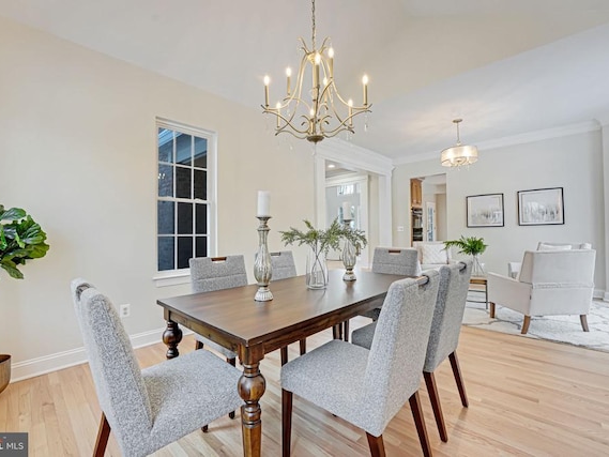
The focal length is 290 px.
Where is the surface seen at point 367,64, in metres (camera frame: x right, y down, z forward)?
(0.85, -2.22, 4.00)

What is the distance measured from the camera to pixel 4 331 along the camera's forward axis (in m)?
2.19

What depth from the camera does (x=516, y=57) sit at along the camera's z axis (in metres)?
3.05

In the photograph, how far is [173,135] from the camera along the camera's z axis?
3.25 meters

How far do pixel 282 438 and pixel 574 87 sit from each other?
4.93m

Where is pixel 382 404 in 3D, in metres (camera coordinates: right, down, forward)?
(0.29, 0.66, 1.12)

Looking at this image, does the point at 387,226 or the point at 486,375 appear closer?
the point at 486,375

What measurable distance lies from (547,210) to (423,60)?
143 inches

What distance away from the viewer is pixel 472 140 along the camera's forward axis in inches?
223

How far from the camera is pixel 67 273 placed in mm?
2467

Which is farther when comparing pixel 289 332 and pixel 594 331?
pixel 594 331

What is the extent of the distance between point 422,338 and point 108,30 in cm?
342

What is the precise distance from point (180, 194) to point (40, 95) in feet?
4.59

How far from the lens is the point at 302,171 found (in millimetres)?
4599

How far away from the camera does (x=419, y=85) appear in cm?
362

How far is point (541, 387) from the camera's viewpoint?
84.4 inches

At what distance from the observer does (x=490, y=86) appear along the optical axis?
142 inches

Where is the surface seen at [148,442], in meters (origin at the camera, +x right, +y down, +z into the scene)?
(-0.54, 0.74, 1.00)

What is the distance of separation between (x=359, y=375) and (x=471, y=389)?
4.32 feet

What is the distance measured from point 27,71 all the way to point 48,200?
105 centimetres

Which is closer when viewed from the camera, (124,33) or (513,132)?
(124,33)

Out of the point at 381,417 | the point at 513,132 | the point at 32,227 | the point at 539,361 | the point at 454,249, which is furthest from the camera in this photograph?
the point at 454,249

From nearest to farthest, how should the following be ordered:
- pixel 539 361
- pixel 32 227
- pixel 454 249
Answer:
1. pixel 32 227
2. pixel 539 361
3. pixel 454 249
